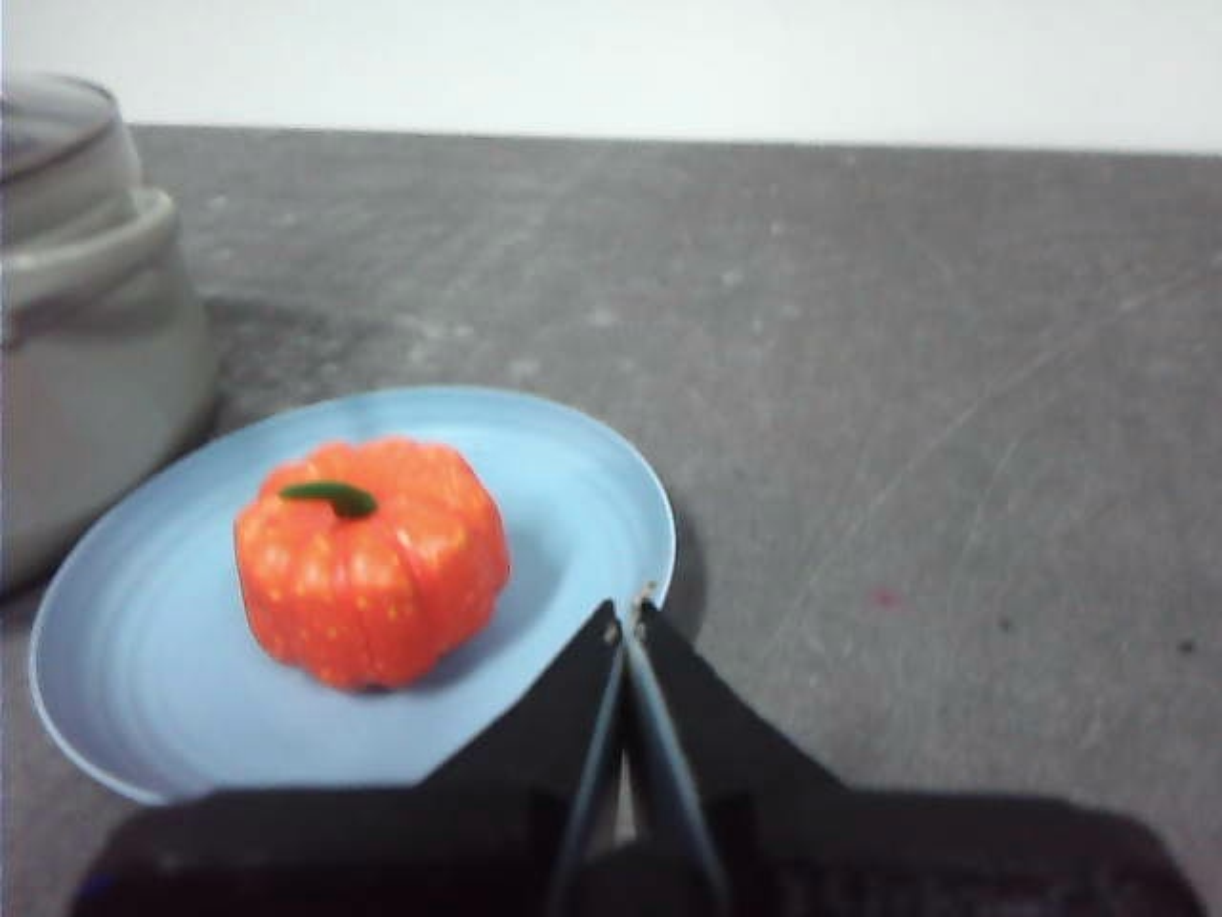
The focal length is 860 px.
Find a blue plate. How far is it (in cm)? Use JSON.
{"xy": [159, 692], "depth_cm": 26.5}
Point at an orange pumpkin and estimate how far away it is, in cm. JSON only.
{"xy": [371, 545], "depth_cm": 23.9}
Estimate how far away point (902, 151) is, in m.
0.679
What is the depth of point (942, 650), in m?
0.269
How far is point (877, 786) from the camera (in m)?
0.233
